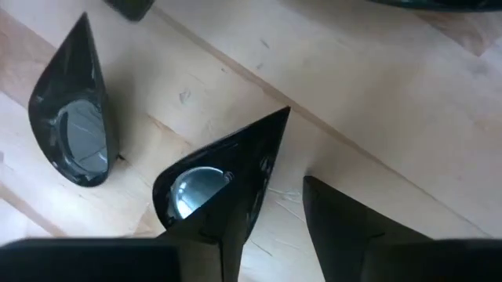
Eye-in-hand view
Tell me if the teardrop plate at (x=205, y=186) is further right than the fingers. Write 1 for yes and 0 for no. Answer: 0
